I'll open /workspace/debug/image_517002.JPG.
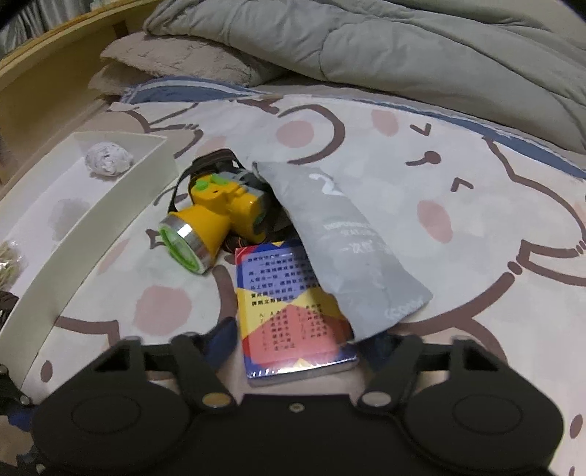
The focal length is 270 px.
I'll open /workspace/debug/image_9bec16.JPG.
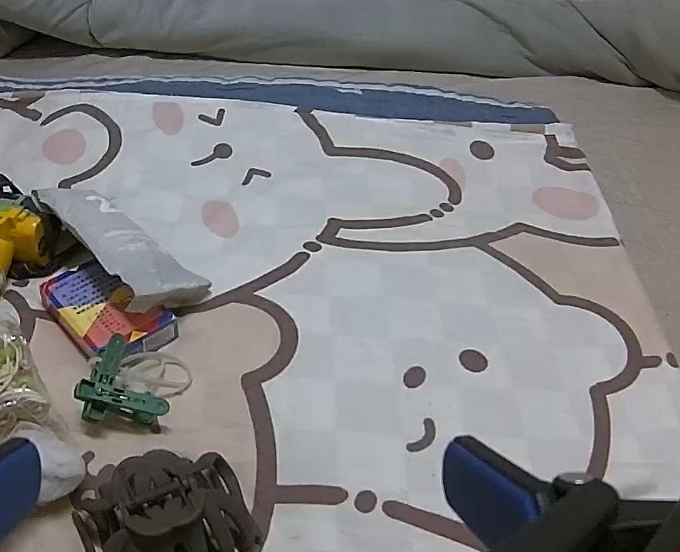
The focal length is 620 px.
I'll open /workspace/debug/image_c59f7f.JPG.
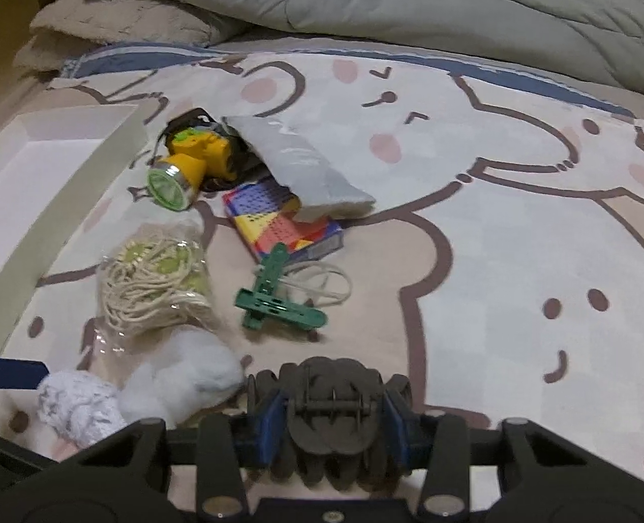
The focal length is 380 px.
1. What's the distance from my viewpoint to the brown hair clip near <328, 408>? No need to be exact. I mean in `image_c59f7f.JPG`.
The brown hair clip near <328, 408> has a depth from the camera of 0.14 meters.
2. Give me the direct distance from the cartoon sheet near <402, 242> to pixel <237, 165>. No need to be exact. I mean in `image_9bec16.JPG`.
As the crow flies, the cartoon sheet near <402, 242> to pixel <237, 165> is 0.16 meters.
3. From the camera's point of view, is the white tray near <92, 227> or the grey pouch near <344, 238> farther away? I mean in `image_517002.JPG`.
Seen from the camera, of the grey pouch near <344, 238> and the white tray near <92, 227> the further one is the white tray.
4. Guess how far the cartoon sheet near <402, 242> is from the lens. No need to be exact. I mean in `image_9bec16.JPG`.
The camera is separated from the cartoon sheet near <402, 242> by 0.49 meters.
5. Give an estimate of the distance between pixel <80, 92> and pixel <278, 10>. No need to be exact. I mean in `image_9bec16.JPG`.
The vector from pixel <80, 92> to pixel <278, 10> has a length of 0.26 meters.
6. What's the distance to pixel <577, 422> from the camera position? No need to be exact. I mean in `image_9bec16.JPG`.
The camera sees pixel <577, 422> at a depth of 0.38 meters.
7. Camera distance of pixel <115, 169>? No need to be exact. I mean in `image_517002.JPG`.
Pixel <115, 169> appears at a camera distance of 0.28 meters.
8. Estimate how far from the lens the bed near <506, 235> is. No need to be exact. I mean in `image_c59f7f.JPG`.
Measured from the camera, the bed near <506, 235> is 0.27 meters away.
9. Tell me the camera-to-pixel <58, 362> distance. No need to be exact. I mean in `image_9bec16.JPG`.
The distance between the lens and pixel <58, 362> is 0.37 meters.
